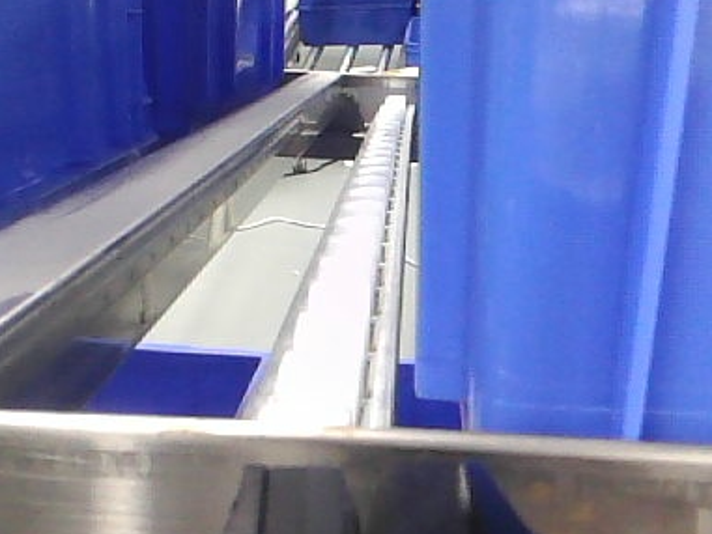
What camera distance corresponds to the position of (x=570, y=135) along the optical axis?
178 mm

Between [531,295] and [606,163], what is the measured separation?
1.26 inches

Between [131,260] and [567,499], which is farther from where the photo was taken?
[131,260]

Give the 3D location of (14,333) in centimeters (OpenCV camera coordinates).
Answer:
(-9.6, 1.9, 26.1)

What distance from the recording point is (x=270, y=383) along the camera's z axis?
0.25 metres

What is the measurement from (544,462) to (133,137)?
429 millimetres

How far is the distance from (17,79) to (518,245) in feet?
0.95

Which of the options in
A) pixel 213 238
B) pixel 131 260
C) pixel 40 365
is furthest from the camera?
pixel 213 238

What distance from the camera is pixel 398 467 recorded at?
18.0 cm

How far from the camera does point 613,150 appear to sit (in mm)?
178

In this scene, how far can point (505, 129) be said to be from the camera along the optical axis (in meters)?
0.18

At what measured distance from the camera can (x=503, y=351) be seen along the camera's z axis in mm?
200

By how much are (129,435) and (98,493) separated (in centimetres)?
1.3

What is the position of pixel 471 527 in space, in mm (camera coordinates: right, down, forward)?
(12, 27, 95)

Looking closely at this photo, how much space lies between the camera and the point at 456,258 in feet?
0.72

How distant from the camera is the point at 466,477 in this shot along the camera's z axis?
10.6 cm

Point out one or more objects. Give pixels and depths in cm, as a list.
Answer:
- blue bin (692, 140): 17.7 cm
